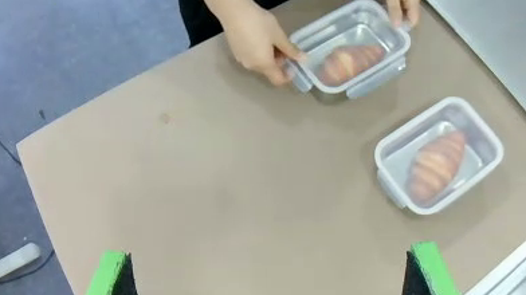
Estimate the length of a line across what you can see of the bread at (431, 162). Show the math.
Actual size: about 6.8 cm
Edge pixels: (416, 155), (455, 175)
Apparent size = sqrt((455 - 416)^2 + (175 - 155)^2) = 44 px
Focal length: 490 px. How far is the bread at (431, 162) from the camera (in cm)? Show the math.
Distance from the camera = focal length * actual size / apparent size = 490 * 6.8 / 44 = 75.7 cm
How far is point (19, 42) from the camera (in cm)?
197.9
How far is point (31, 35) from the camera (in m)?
1.991
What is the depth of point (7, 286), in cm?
151.9
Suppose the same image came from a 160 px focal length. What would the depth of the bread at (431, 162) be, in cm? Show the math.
Distance from the camera = focal length * actual size / apparent size = 160 * 6.8 / 44 = 24.7 cm
